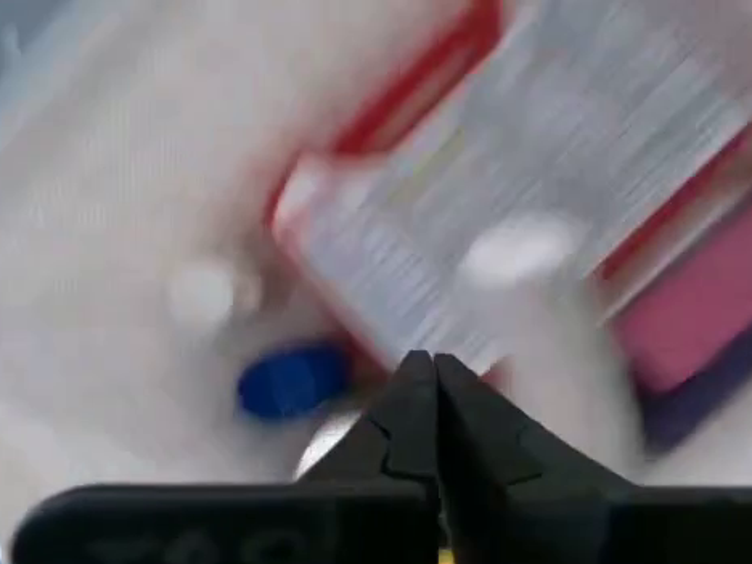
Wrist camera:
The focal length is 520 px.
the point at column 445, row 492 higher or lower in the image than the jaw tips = lower
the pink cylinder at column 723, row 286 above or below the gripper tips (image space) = above
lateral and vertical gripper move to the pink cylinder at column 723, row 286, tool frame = right 6.4 inches / down 1.4 inches
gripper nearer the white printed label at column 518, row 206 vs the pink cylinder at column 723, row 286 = the white printed label
